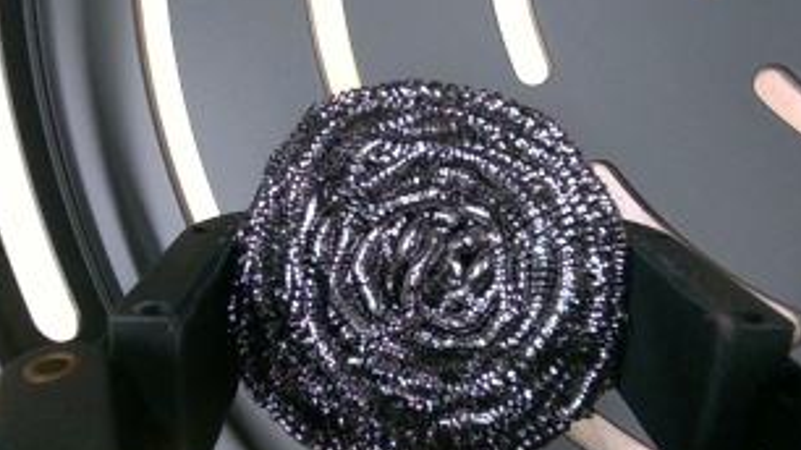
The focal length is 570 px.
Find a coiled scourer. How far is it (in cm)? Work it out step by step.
Pixel: (427, 315)
Edge pixels: (241, 264), (621, 306)
Apparent size = √((621 − 241)² + (306 − 264)²) = 382 px
Actual size ≈ 5.6 cm
Depth = focal length × actual size / apparent size = 570 × 5.6 / 382 = 8.4 cm
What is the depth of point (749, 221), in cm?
12.2
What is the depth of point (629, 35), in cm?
12.4
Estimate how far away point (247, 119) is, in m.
0.132
